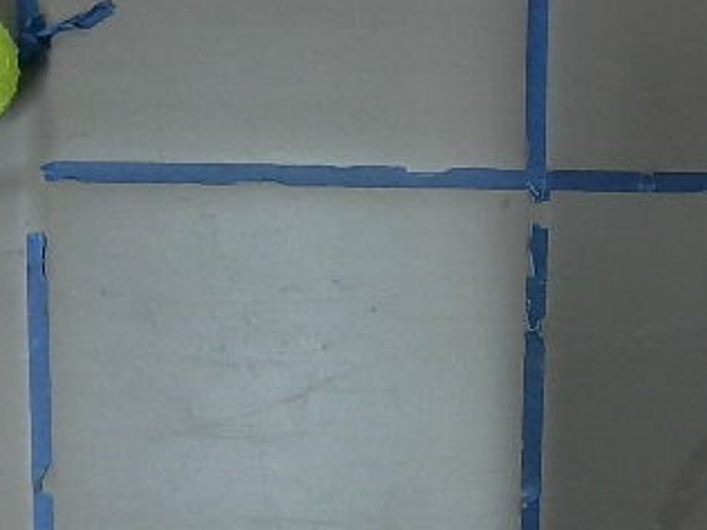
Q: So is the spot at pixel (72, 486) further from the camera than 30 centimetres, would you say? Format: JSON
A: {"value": true}
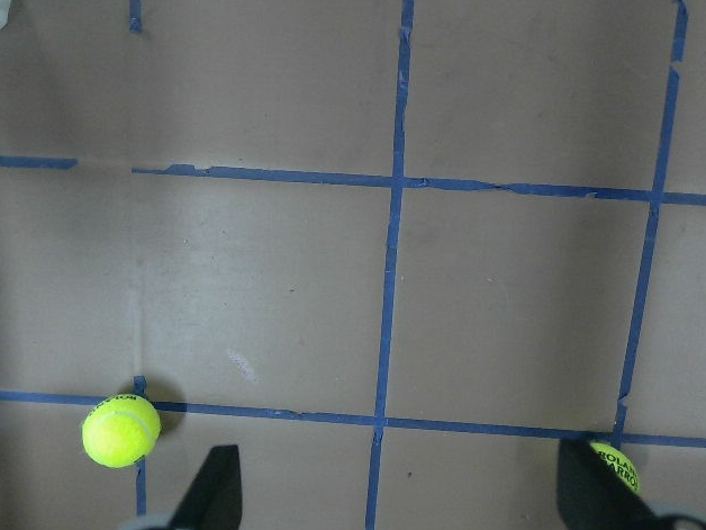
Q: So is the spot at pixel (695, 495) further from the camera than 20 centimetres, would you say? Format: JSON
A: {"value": true}
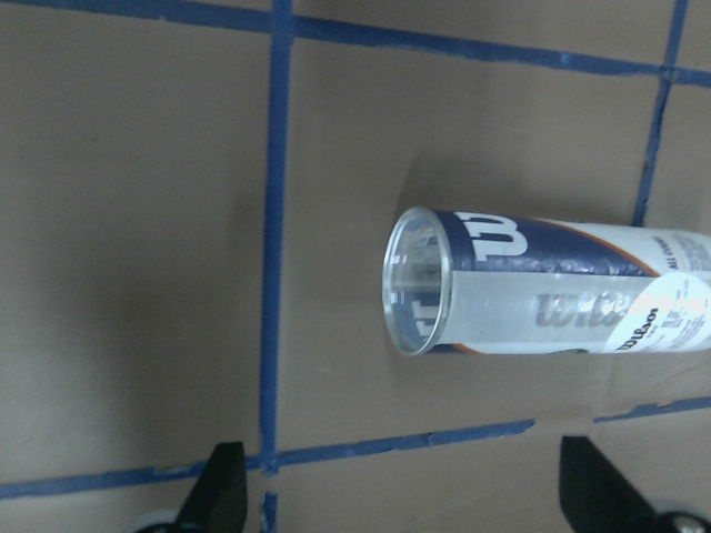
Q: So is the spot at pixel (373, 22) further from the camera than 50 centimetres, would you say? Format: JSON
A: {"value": false}
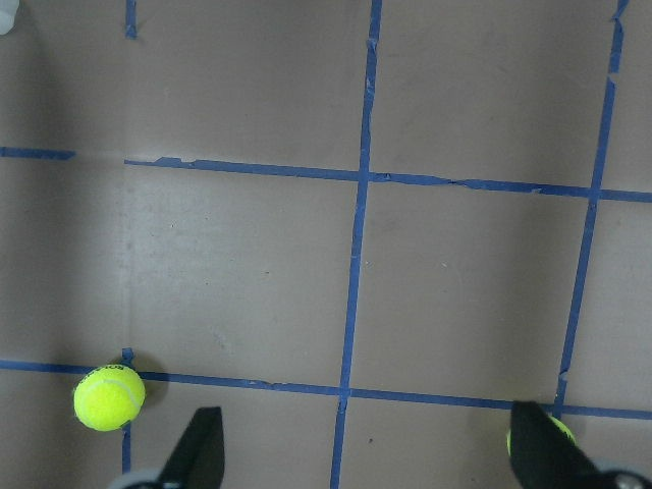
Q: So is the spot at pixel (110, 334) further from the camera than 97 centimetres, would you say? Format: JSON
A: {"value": false}
